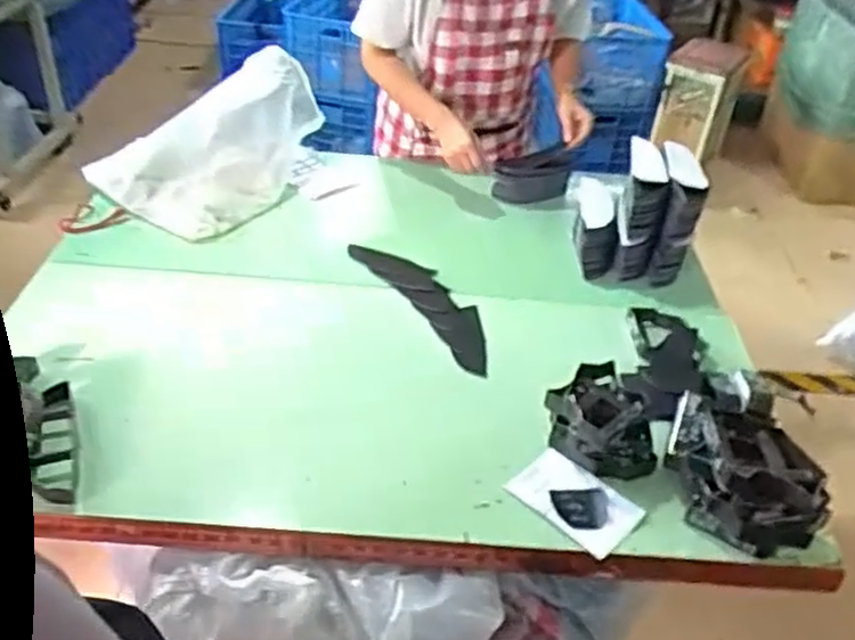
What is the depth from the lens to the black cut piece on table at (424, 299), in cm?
135.0
